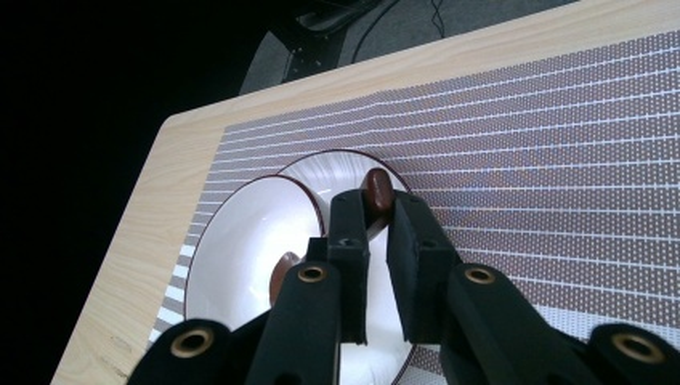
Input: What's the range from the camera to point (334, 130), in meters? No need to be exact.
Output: about 0.31 meters
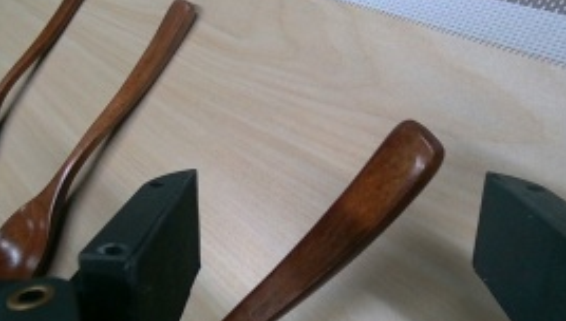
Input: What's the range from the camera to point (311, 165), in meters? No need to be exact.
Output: about 0.16 meters
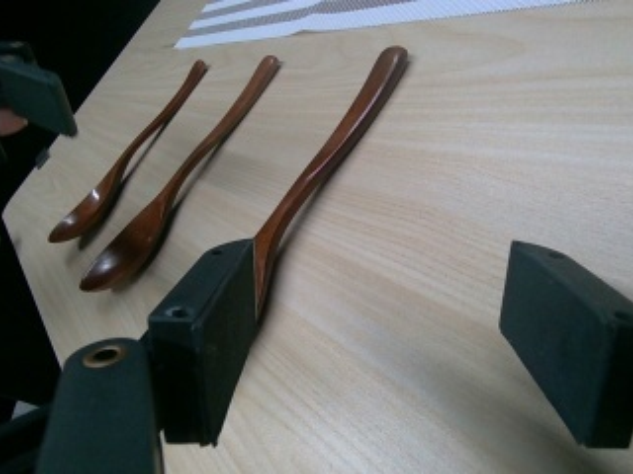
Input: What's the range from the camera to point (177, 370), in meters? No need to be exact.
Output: about 0.07 meters
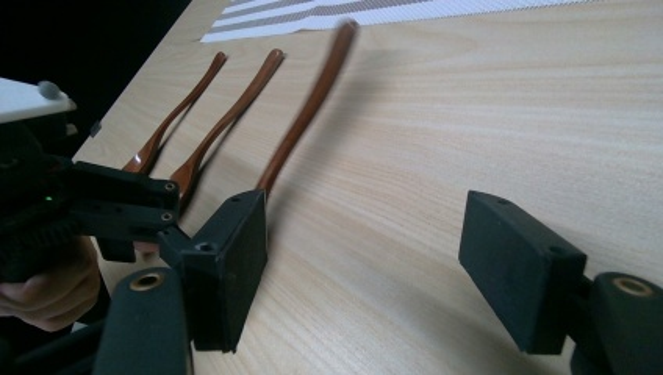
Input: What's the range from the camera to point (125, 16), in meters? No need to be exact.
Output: about 0.58 meters
